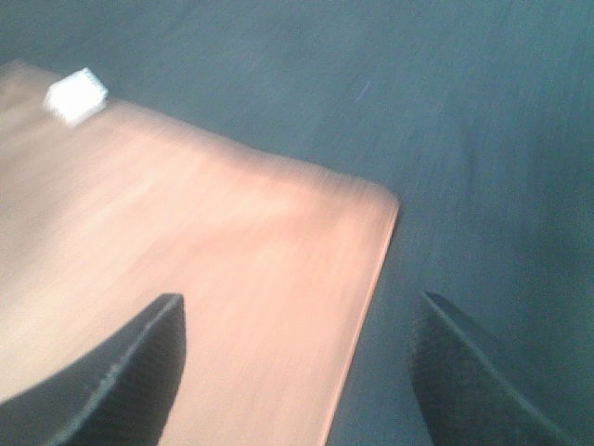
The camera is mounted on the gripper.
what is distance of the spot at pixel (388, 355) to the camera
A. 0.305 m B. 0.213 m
A.
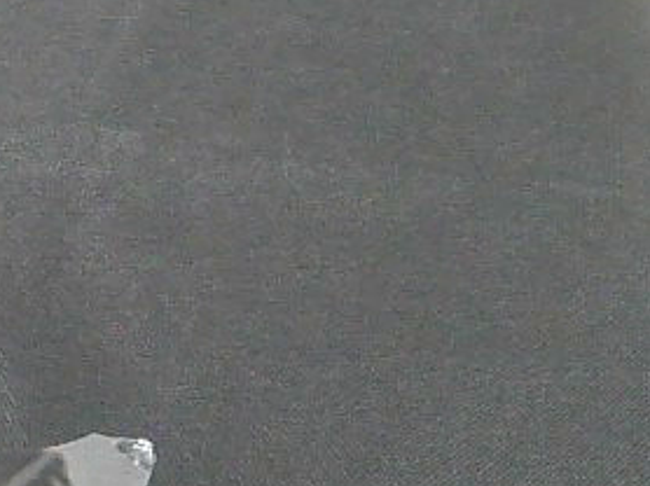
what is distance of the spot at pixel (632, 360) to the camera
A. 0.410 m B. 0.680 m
A.
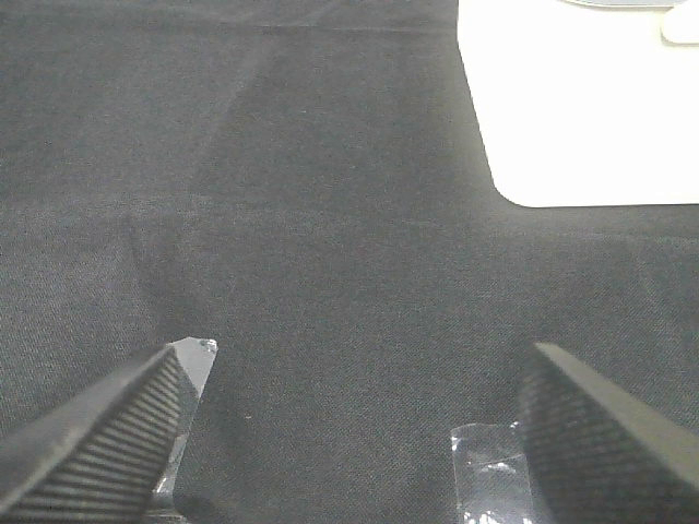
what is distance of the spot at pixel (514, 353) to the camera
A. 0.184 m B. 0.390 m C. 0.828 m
B.
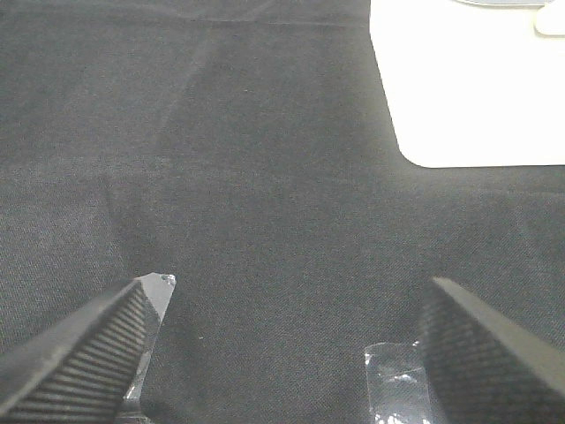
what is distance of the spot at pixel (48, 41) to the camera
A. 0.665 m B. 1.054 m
A.
